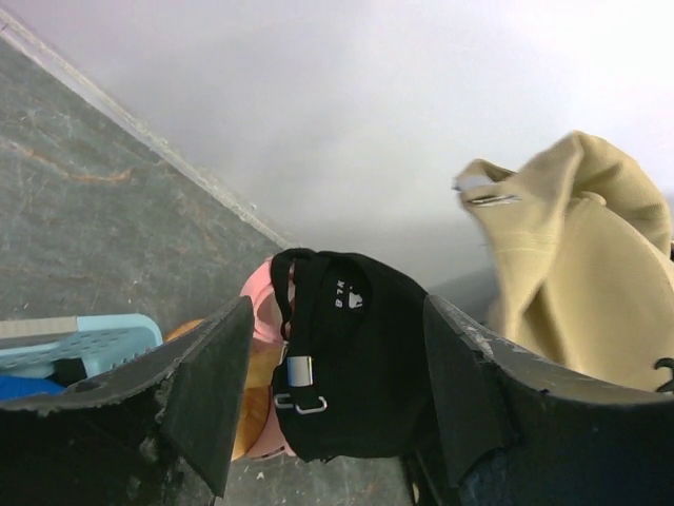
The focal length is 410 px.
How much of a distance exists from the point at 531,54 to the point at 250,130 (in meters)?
0.355

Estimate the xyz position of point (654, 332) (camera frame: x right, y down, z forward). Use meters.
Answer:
(0.161, 0.042, 0.210)

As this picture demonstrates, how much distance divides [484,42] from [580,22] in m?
0.103

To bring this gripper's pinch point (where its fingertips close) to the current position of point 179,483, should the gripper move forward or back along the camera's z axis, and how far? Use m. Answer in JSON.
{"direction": "back", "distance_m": 0.068}

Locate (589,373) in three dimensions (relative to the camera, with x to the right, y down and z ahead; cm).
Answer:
(12.5, 6.2, 20.7)

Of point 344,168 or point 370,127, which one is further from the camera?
point 344,168

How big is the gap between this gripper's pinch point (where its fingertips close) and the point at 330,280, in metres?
0.184

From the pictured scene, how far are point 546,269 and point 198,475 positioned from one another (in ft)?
0.526

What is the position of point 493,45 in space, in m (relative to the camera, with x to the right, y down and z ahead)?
(0.173, -0.238, 0.470)

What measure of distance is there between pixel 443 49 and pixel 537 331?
1.250 ft

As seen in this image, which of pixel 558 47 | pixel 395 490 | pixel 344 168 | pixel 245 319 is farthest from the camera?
pixel 395 490

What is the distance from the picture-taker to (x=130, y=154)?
506mm

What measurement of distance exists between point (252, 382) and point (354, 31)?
1.290 feet

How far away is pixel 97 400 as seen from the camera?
6.3 centimetres

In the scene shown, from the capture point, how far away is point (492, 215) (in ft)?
0.641

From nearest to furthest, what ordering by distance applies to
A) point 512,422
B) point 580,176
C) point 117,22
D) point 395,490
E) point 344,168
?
point 512,422 < point 580,176 < point 117,22 < point 344,168 < point 395,490

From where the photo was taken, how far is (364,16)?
17.48 inches

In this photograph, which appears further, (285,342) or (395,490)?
(395,490)

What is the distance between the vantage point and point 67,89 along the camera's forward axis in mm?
470

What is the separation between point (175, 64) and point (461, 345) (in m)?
0.498

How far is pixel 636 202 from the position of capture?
257 millimetres

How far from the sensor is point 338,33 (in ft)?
1.495

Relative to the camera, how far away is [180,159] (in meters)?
0.560

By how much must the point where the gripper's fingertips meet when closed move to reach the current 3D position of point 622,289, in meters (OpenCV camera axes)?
(0.153, 0.001, 0.071)

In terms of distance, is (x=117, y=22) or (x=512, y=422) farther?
(x=117, y=22)

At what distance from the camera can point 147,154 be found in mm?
531

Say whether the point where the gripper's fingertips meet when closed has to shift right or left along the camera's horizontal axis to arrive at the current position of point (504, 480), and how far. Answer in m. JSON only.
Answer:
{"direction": "right", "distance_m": 0.033}
